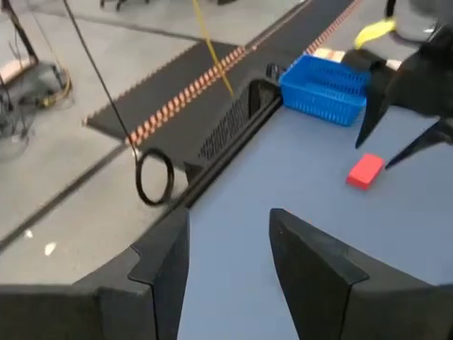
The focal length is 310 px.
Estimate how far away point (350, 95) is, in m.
0.577
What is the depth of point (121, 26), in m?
3.429
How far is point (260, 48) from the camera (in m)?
2.666
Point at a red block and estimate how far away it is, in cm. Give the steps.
Location: (366, 169)
Edges: (356, 165), (374, 178)
Size in pixels = √((374 - 356)² + (178 - 165)²) = 22 px
True size ≈ 3.1 cm
Distance = focal length × true size / size in pixels = 310 × 3.1 / 22 = 43.7 cm
